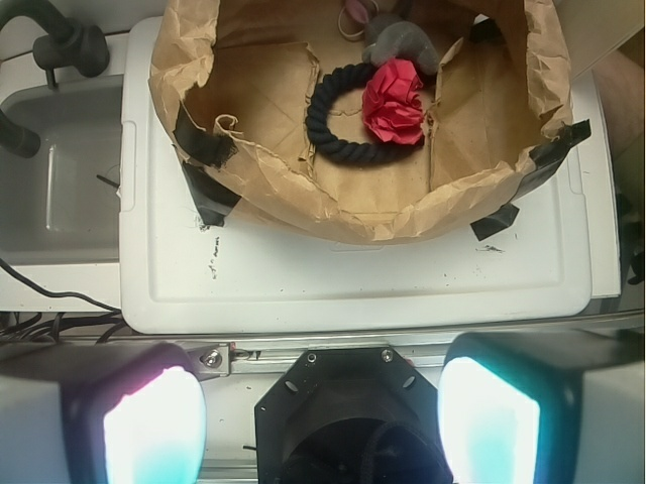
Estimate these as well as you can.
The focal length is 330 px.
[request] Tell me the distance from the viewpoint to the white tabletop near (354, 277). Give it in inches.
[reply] Approx. 11.2 inches
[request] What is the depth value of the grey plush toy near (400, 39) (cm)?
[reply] Approx. 24.8 centimetres
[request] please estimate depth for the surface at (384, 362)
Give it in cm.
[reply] Approx. 25.6 centimetres
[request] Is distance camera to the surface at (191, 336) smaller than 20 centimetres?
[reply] No
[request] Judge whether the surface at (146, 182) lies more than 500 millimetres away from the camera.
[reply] No
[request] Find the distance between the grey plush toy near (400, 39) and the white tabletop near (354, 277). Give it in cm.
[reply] Approx. 19.2 centimetres
